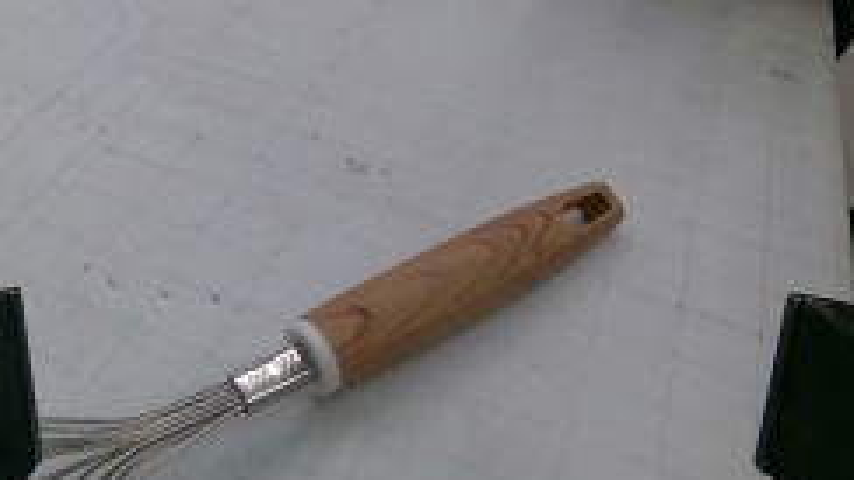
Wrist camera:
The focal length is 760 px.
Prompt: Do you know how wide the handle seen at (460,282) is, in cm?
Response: Looks like 2.3 cm.

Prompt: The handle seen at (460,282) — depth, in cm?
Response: That's 20.6 cm.

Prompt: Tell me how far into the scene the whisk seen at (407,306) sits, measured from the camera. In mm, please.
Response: 197 mm.

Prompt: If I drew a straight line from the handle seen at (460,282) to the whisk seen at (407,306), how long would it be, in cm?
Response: 1.9 cm

